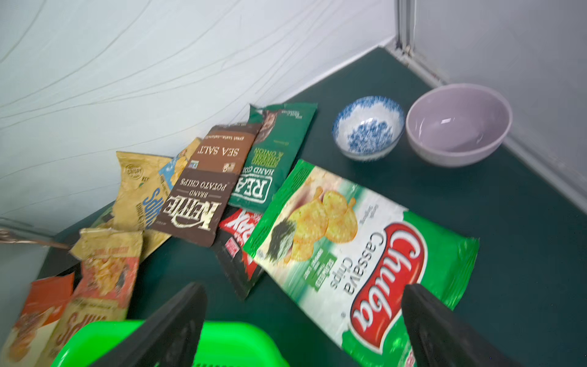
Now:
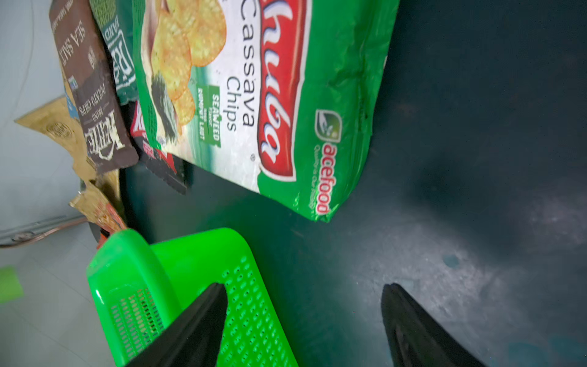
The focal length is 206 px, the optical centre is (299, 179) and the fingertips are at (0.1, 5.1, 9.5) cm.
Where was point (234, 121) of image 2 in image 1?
[337, 283]
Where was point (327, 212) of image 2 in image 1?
out of view
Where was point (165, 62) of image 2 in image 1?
[304, 221]
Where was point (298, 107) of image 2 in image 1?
[398, 311]
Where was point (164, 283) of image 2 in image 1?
out of view
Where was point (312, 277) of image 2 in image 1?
out of view
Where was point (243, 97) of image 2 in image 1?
[351, 273]
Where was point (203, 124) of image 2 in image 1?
[311, 269]
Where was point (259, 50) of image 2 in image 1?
[377, 261]
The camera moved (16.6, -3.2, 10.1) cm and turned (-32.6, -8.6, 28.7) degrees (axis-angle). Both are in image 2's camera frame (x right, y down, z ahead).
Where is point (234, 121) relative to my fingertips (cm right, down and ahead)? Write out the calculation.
Match in image 1: (337, 283)
Lens distortion: small
With the camera's turn undone = (337, 283) rotated by (32.6, 8.6, -28.7) degrees = (381, 127)
Parallax in x = 381 - 234 = 147 px
Pixels from centre = 381 - 299 = 82 px
Depth = (focal length * move right - pixels from centre * move ahead) / parallax = (206 * 16.6 - 82 * 10.1) / 147 = (3419.6 - 828.2) / 147 = 2591.4 / 147 = 17.6 cm
Right of the camera ~ -5.6 cm
Down from the camera ~ -4.6 cm
Offset = (right, down, depth) - fingertips = (-5.6, -4.6, 17.6) - (0.1, 5.1, 9.5) = (-5.7, -9.7, 8.1) cm
Is that point where the fingertips would close? no
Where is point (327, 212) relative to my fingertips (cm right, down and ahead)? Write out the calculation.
Match in image 1: out of view, so can't triangulate
Estimated depth ~ 13.5 cm
Right of the camera ~ 1.8 cm
Down from the camera ~ 2.0 cm
Offset = (right, down, depth) - fingertips = (1.8, 2.0, 13.5) - (0.1, 5.1, 9.5) = (1.7, -3.1, 4.0) cm
Is that point where the fingertips would close? no
